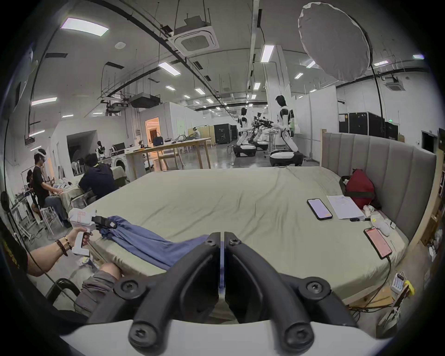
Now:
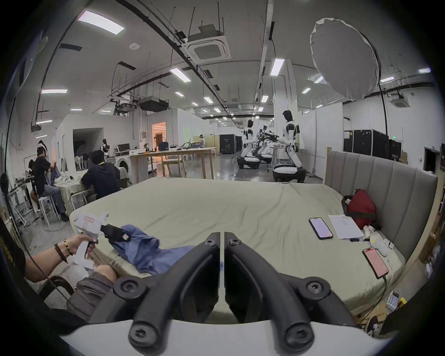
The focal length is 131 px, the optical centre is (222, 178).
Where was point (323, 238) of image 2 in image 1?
[322, 218]
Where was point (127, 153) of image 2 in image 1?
[122, 152]
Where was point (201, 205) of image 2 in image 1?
[197, 194]
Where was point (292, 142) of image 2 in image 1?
[287, 127]
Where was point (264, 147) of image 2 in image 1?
[259, 134]
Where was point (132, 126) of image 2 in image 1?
[126, 125]
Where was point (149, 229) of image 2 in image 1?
[148, 221]
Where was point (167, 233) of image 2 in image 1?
[165, 223]
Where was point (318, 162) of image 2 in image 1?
[315, 146]
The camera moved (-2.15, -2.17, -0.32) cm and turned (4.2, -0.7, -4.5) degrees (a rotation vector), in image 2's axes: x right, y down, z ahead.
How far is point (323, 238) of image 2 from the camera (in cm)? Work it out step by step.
Match in image 1: (322, 218)
Lens distortion: too large to triangulate
Depth ≈ 41.3 cm
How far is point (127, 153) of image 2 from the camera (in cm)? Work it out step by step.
Match in image 1: (122, 152)
Lens distortion: too large to triangulate
Depth ≈ 241.8 cm
